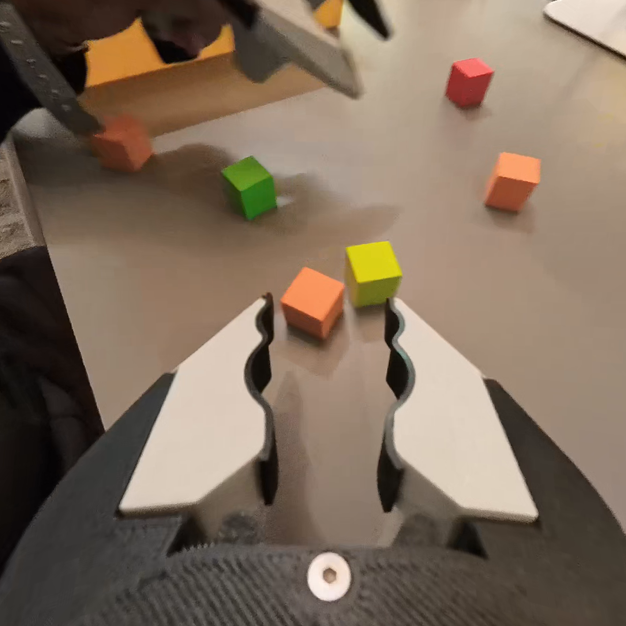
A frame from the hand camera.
Which one's further back, point (237,1) or point (9,42)?
[A] point (9,42)
[B] point (237,1)
=> A
From this vantage point, how far off is point (333,478)?
[A] 16.4 cm
[B] 11.2 cm
=> A
What's the length of the vector from point (455,309) to point (237,1)?
[A] 78.8 cm
[B] 18.9 cm
[C] 38.6 cm
=> B
How far away from the viewer does point (489,485) sit?
[A] 6.3 cm
[B] 4.1 cm
=> A
How far is point (9,42) to point (578,243)?
[A] 99.9 cm
[B] 36.7 cm
[C] 164.8 cm
[D] 60.6 cm
=> B
What distance is point (65,459) from the camera at?
[A] 12.7 cm
[B] 20.9 cm
=> B
Can you tell how far point (455,309) is from the camera?
[A] 20.9 cm
[B] 42.7 cm
[C] 177.3 cm
[D] 87.0 cm
=> A
Distance of point (578,243) from the lens?
[A] 23.3 cm
[B] 12.5 cm
=> A
